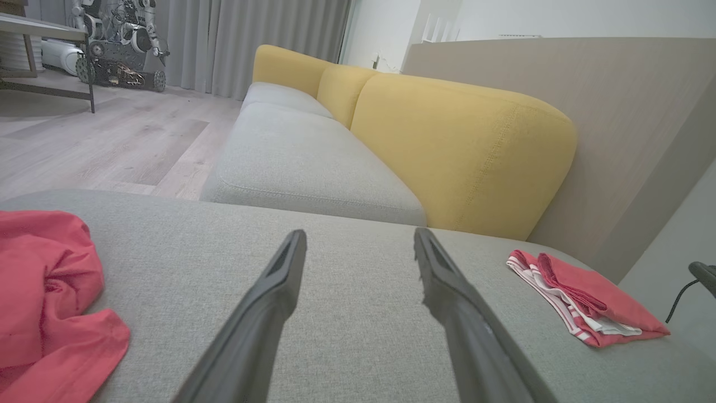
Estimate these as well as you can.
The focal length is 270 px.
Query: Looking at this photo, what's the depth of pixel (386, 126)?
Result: Approximately 1.158 metres.
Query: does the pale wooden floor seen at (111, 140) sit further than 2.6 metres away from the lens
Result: No.
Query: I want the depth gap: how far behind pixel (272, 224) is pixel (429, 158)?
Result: 0.446 metres more distance.
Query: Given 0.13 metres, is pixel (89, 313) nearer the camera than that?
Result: No.
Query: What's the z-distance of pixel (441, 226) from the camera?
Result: Pixel (441, 226) sits about 0.773 metres away.
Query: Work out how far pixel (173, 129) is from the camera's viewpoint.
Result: Roughly 1.749 metres from the viewpoint.
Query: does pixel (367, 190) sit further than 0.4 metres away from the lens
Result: Yes.
